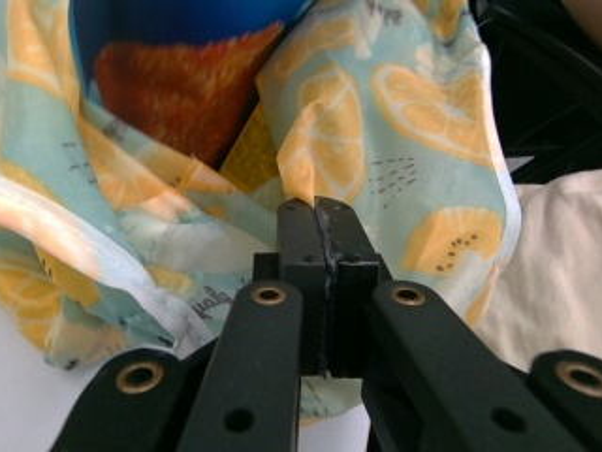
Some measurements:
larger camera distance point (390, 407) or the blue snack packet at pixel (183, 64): The blue snack packet at pixel (183, 64).
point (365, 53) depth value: 0.143 metres.
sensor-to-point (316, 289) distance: 0.081 metres.
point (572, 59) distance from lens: 0.404 metres.
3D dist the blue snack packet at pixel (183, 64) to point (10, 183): 0.061 metres.
